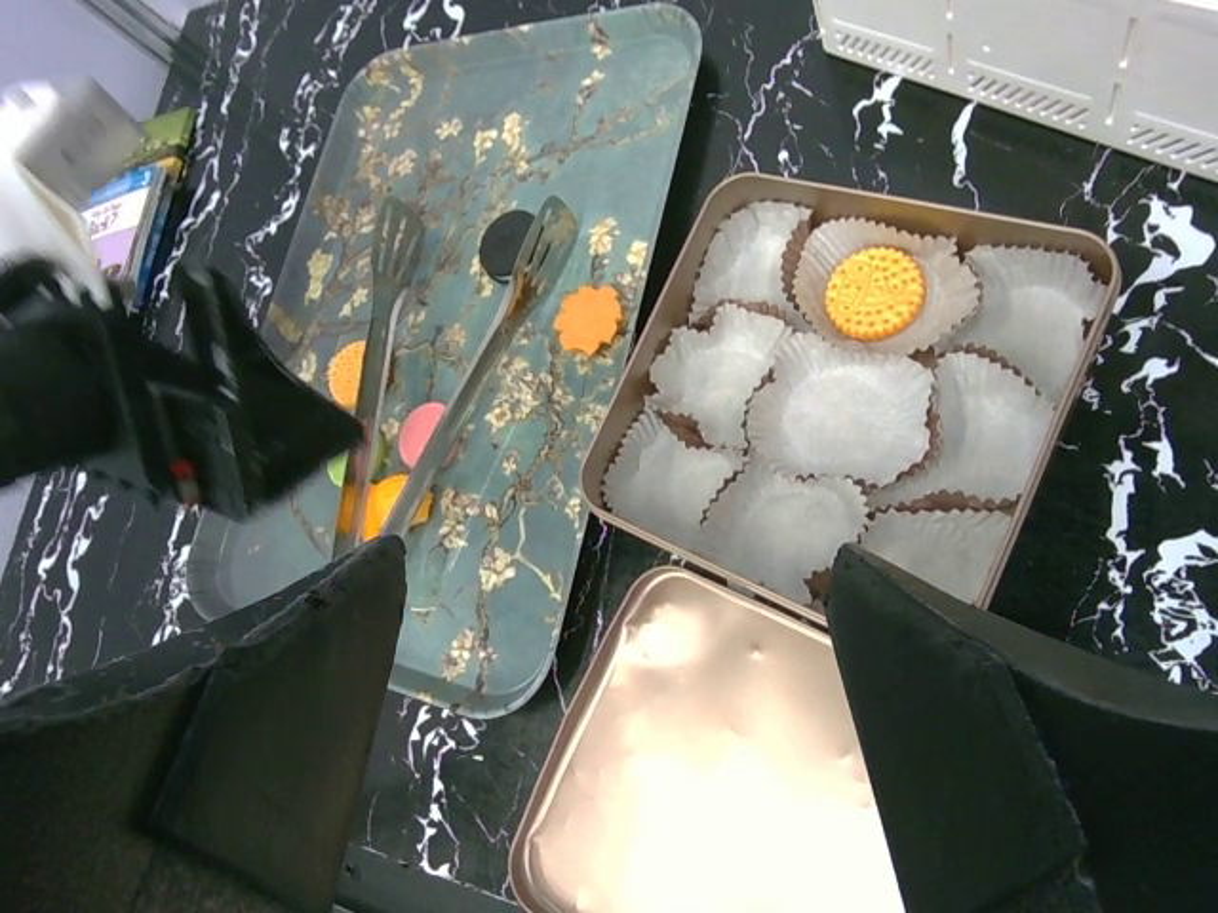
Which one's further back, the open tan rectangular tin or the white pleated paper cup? white pleated paper cup
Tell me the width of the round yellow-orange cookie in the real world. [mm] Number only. 47
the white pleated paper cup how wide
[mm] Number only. 79
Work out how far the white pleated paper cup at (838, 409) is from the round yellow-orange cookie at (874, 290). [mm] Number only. 65
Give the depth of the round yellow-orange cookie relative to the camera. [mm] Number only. 363
